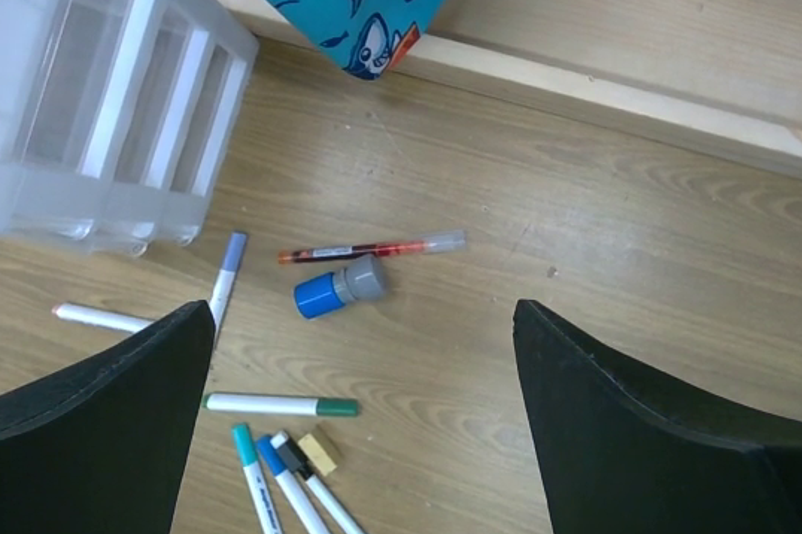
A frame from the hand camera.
Reading the image from its right edge, does the raised wooden ledge at (x=679, y=55) come later than the tan block at (x=321, y=451)?
no
Would turning the camera left reduce the error in centring the raised wooden ledge at (x=679, y=55)?
no
If a level laser beam moves upward across the image from its bottom, which of the raised wooden ledge at (x=679, y=55) or the tan block at (x=321, y=451) does it cross first?
the tan block
In a NumPy image array indexed as img[row, col] with row 0 at the top, is the row index of the red pen at (x=365, y=246) smaller than that of the raised wooden ledge at (x=679, y=55)?
no
